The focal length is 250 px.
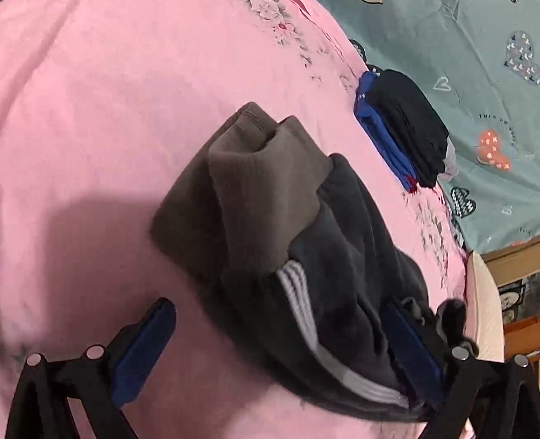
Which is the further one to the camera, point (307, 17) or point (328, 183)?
point (307, 17)

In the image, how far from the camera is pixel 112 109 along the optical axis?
11.9 centimetres

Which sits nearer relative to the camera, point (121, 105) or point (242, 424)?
point (242, 424)

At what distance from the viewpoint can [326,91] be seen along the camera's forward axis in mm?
331

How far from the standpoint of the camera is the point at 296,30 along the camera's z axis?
347 mm

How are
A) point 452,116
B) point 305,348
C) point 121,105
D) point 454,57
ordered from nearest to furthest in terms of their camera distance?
point 305,348
point 121,105
point 454,57
point 452,116

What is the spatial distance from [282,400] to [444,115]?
0.710 metres

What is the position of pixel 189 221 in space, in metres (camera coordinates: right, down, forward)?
(-0.040, 0.001, 0.122)

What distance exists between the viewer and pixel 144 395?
0.081 meters

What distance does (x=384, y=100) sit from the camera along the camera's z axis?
35.3 cm

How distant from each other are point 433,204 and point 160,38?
2.235ft

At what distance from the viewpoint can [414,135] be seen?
1.199 ft

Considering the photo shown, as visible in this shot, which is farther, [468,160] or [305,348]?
[468,160]

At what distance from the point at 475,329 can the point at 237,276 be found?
35.37 inches

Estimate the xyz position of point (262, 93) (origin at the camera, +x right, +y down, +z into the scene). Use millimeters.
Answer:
(-8, -123, 226)

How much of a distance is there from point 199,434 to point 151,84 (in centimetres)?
21.0

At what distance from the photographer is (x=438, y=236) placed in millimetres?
545

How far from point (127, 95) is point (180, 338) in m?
0.144

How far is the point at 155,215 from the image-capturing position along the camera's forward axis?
0.395ft

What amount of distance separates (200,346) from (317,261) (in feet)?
0.231

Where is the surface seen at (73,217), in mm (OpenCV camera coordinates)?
(-91, -2, 91)

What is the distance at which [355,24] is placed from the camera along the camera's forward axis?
0.447 m

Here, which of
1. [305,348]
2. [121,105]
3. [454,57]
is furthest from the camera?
[454,57]
